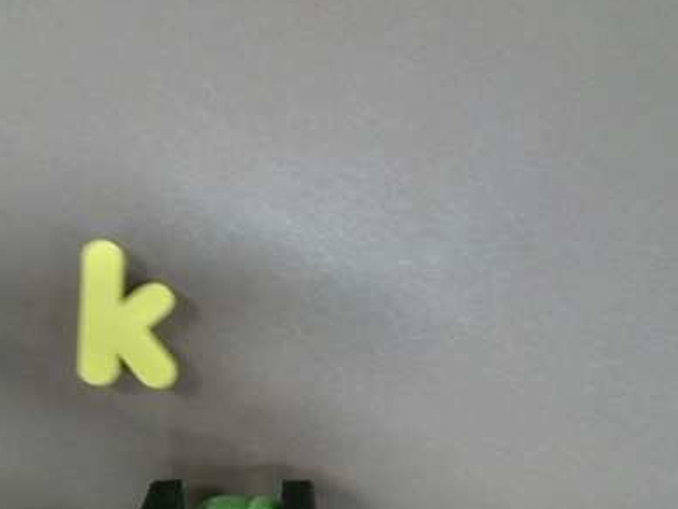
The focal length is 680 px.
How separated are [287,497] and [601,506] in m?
0.085

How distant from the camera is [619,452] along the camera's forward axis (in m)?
0.178

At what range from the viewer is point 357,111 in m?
0.170

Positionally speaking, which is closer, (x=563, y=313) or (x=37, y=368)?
(x=37, y=368)

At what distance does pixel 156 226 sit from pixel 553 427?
0.366 feet

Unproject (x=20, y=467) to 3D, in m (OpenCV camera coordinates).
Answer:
(-0.076, 0.051, 0.152)

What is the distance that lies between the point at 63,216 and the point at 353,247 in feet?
0.231

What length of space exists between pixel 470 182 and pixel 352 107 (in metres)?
0.035

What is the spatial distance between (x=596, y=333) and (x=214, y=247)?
0.100 meters

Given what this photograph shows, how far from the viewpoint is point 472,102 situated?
175 millimetres

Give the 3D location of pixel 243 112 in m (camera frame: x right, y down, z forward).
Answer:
(-0.024, -0.034, 0.165)

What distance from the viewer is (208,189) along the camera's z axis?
0.163 meters

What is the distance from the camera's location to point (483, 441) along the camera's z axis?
172 millimetres

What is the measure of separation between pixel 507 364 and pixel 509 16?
88 mm

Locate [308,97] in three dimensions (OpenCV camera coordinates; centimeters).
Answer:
(-0.8, -3.9, 16.8)

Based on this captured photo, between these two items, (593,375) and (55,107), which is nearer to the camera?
(55,107)

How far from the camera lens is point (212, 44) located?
16.4cm

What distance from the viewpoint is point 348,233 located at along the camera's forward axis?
16.8cm

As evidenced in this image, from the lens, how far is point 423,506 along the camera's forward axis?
16.9 cm

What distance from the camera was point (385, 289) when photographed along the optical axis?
0.556 ft
